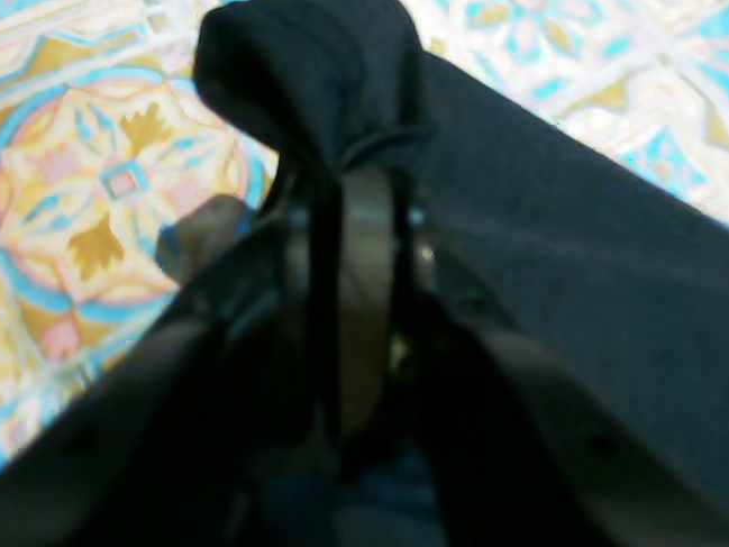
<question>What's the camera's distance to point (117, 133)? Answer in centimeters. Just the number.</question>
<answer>19.7</answer>
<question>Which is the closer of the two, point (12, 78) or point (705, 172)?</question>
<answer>point (12, 78)</answer>
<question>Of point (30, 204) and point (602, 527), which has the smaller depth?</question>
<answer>point (602, 527)</answer>
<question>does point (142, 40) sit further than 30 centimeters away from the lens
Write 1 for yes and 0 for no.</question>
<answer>0</answer>
